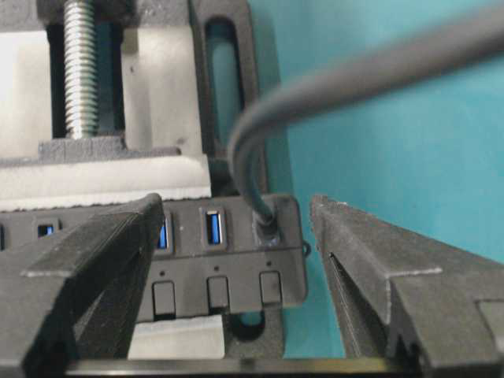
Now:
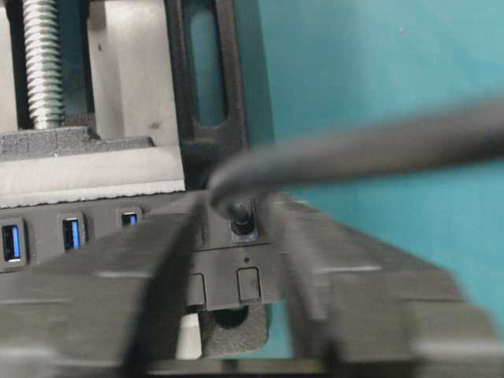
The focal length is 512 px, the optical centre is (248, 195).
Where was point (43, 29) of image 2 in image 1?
[82, 49]
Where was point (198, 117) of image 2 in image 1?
[218, 139]
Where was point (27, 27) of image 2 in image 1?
[67, 48]
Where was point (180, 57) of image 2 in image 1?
[204, 82]
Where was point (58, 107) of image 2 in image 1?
[93, 120]
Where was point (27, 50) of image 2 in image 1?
[67, 68]
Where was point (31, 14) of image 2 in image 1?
[72, 35]
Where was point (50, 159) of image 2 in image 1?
[85, 165]
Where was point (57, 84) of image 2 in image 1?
[93, 99]
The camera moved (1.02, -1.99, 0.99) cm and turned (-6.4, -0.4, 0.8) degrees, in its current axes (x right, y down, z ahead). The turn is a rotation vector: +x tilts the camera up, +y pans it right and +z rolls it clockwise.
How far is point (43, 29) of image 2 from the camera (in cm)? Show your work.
Same point in image 1: (82, 49)
Lens distortion: small
Corrected for the turn = (82, 49) rotated by (6.4, 0.4, -0.8) degrees = (77, -12)
Shift in y = -12 - 29 = -41 px
Pixels from centre = -12 - 195 = -207 px
Depth = (focal length * move down - pixels from centre * move ahead) / shift = (512 * (-1.99) - (-207) * 0.99) / (-41) = (-1018.88 - (-204.93)) / (-41) = -813.95 / (-41) = 19.9 cm
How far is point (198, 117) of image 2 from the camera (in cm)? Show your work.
Same point in image 1: (218, 139)
Lens distortion: small
Corrected for the turn = (218, 139) rotated by (6.4, 0.4, -0.8) degrees = (220, 81)
Shift in y = 81 - 117 = -36 px
Pixels from centre = 81 - 195 = -114 px
Depth = (focal length * move down - pixels from centre * move ahead) / shift = (512 * (-1.99) - (-114) * 0.99) / (-36) = (-1018.88 - (-112.86)) / (-36) = -906.02 / (-36) = 25.2 cm
